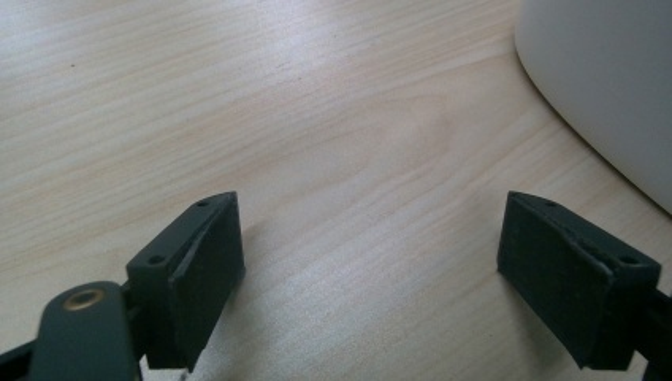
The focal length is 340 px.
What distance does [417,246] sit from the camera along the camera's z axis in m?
0.123

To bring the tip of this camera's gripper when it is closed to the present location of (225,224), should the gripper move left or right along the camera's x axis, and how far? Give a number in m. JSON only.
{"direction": "left", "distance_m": 0.038}

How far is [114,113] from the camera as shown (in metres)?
0.145

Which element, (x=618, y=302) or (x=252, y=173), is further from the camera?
(x=252, y=173)

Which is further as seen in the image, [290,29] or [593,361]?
[290,29]

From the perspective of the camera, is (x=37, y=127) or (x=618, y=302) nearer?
(x=618, y=302)

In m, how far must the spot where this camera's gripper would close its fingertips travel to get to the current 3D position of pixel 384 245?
0.019

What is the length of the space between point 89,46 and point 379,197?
15.5 cm

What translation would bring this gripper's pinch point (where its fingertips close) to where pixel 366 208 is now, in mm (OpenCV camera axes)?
(2, 0, 17)

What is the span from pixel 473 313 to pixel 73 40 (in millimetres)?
212

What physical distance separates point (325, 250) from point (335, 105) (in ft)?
0.214

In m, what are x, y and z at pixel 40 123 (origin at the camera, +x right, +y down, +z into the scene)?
(-0.123, -0.028, 0.142)

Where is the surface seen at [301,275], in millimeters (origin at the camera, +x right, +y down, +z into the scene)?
(-11, 29, 118)

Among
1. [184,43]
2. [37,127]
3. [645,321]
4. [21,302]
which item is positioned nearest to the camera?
[645,321]

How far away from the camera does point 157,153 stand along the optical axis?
0.137 metres

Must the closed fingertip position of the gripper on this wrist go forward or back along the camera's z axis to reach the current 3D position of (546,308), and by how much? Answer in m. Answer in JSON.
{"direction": "back", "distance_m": 0.032}

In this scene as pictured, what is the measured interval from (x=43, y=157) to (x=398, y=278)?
5.71 inches

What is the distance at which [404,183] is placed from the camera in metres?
0.135

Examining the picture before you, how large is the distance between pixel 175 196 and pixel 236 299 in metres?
0.046

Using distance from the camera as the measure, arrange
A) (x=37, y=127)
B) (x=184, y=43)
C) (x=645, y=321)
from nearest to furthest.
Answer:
(x=645, y=321) < (x=37, y=127) < (x=184, y=43)

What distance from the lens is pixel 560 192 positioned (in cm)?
13.6

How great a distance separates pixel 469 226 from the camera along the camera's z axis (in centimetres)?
12.7

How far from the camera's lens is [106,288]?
0.208 feet

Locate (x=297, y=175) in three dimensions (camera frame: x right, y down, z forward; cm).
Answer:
(-1.5, -0.6, 13.5)

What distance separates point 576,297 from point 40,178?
0.579 ft

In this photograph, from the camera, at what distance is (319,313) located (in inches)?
4.43

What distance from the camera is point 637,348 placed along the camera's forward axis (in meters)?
0.065
